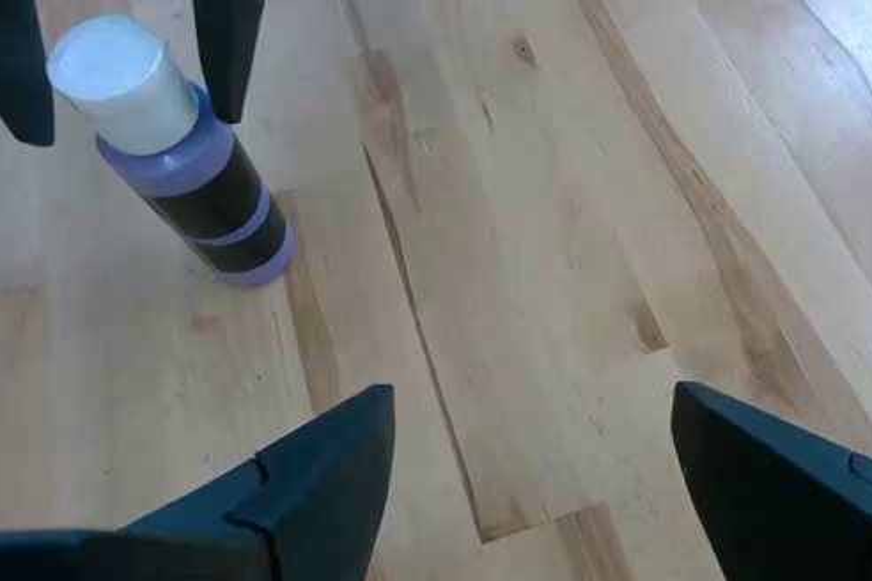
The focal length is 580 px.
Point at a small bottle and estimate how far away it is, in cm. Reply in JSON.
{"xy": [171, 149], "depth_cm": 15.3}
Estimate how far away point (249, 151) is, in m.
0.25
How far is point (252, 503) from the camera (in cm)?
6.3
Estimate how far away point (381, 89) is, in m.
0.26
